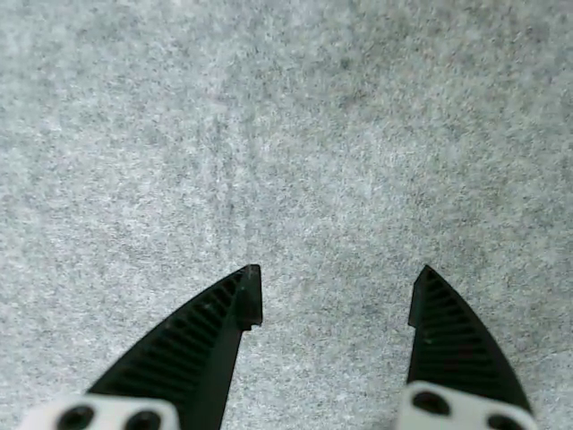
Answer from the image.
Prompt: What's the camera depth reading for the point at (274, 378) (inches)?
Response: It's 9.7 inches away.

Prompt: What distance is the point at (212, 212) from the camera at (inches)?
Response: It's roughly 7.8 inches from the lens.

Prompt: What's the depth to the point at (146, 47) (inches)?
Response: Around 6.4 inches.

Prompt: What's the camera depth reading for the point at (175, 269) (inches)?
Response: Roughly 8.3 inches.

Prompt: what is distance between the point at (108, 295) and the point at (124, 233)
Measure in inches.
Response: About 1.6 inches.

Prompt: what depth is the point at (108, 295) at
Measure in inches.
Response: Looks like 8.6 inches.

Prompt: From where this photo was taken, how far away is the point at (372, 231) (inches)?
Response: The depth is 8.0 inches.

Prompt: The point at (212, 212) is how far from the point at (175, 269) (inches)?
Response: Roughly 1.5 inches in a straight line.

